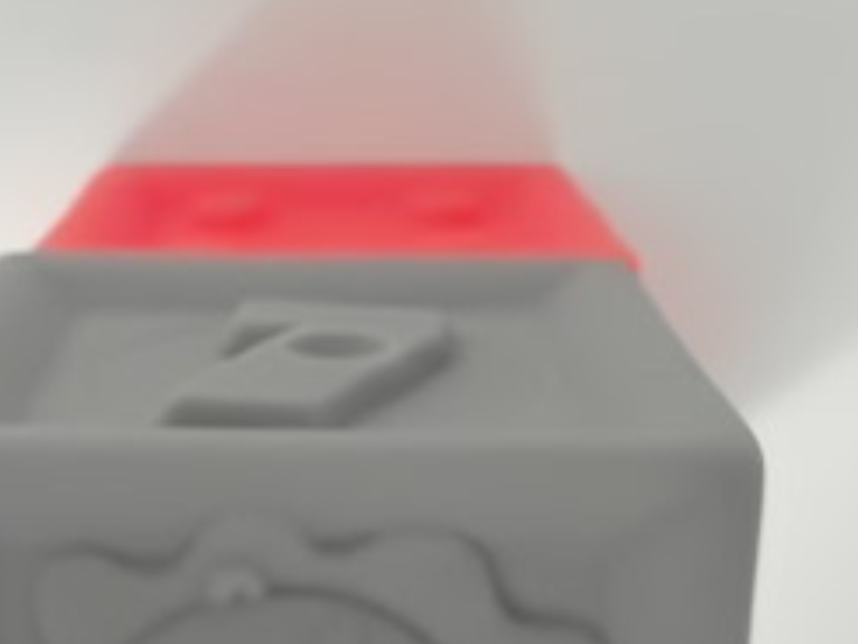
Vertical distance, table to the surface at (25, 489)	0.11 m.
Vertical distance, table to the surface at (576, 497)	0.11 m.
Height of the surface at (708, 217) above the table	0.00 m.
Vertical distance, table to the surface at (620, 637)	0.11 m.
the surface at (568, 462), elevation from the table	0.10 m.
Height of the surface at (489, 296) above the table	0.06 m.
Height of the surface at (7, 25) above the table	0.00 m.
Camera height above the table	0.21 m.
